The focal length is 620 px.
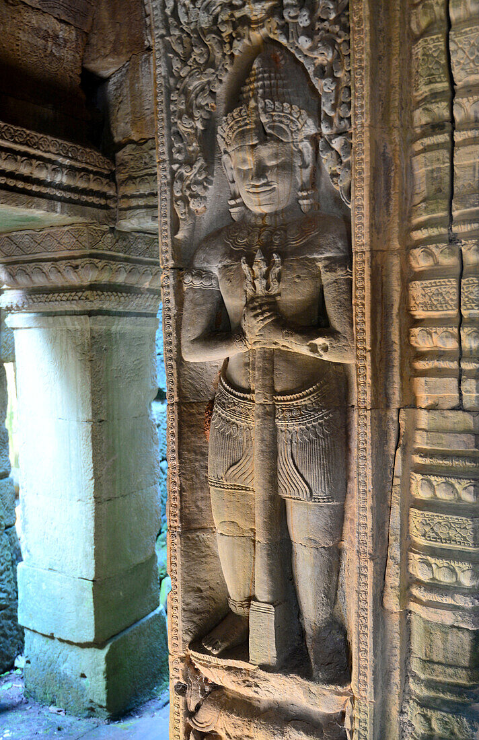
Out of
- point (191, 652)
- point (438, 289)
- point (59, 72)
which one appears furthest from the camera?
point (59, 72)

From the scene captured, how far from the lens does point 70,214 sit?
391 cm

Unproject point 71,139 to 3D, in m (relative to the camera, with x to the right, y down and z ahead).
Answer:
(-1.08, -1.48, 4.01)

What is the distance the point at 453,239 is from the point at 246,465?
143cm

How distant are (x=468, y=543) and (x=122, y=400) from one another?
270 cm

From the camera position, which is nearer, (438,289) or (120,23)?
(438,289)

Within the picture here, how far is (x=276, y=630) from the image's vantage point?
2.98 meters

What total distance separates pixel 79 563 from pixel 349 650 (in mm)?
2259

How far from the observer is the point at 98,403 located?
4.41 meters

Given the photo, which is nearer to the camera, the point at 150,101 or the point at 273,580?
the point at 273,580

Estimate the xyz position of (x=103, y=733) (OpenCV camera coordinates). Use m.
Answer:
(-0.94, 2.50, 4.29)

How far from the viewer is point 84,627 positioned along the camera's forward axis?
4.43 metres

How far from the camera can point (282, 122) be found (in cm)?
293

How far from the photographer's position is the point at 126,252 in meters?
4.41

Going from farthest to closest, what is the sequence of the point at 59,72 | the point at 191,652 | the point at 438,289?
the point at 59,72, the point at 191,652, the point at 438,289

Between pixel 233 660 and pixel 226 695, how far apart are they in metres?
0.31

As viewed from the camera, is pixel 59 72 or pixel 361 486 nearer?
pixel 361 486

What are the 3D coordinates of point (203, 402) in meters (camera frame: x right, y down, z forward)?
(-0.19, 0.18, 3.36)

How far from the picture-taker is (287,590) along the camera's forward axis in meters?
3.07

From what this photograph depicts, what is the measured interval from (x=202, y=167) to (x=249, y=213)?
1.16 feet

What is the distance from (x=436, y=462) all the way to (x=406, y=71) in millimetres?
1764

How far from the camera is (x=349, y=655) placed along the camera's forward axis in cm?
294

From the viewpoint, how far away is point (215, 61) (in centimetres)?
315
